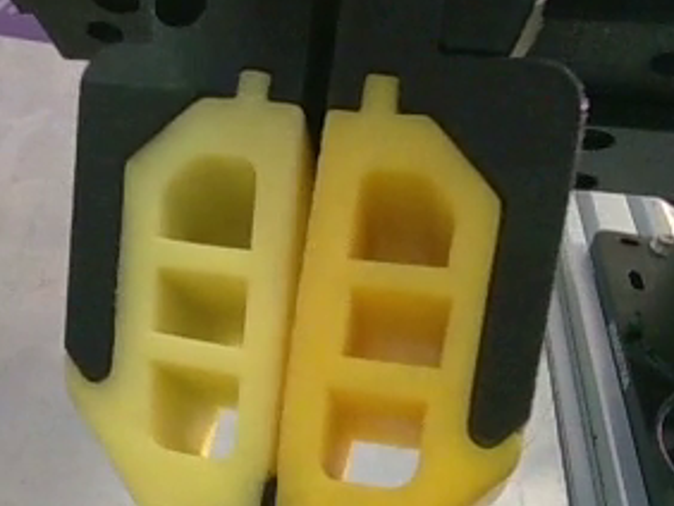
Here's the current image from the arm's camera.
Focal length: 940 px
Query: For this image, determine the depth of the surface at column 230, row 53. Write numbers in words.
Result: eleven centimetres
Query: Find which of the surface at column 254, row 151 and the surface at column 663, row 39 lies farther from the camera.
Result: the surface at column 663, row 39
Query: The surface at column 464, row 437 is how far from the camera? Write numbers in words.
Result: ten centimetres
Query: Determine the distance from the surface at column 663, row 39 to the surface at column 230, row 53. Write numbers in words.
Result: six centimetres
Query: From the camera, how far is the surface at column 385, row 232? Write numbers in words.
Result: eleven centimetres
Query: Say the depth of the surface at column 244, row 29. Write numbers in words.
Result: eleven centimetres
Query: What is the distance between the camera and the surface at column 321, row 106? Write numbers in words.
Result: eleven centimetres
